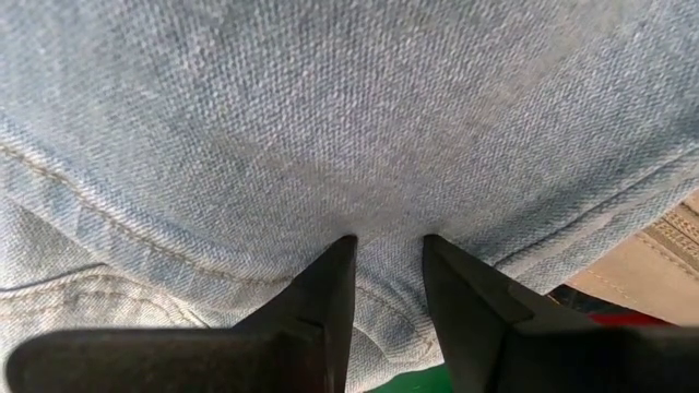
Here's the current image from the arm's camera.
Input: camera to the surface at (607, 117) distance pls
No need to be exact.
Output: Approximately 0.09 m.
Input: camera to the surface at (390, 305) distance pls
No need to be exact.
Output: Approximately 0.12 m.
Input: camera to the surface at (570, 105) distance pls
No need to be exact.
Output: Approximately 0.09 m.
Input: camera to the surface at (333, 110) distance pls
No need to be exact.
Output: Approximately 0.08 m.
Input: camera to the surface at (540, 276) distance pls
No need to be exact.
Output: Approximately 0.11 m.
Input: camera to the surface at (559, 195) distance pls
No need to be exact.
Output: Approximately 0.10 m.
